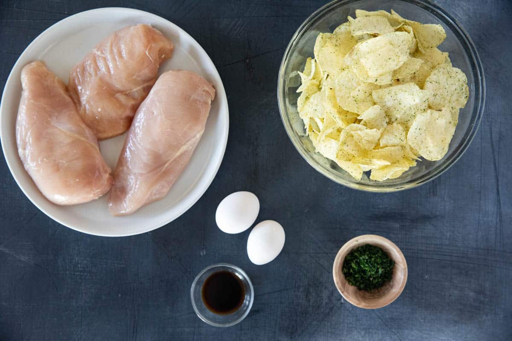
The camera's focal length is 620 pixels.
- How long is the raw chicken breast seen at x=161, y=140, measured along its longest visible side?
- About 180 mm
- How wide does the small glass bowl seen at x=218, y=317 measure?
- About 75 mm
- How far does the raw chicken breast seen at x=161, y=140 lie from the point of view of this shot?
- About 698 mm
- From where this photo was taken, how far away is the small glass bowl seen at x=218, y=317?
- About 740 mm
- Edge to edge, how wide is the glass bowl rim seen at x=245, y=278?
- About 76 mm
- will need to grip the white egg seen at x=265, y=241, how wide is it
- About 41 mm
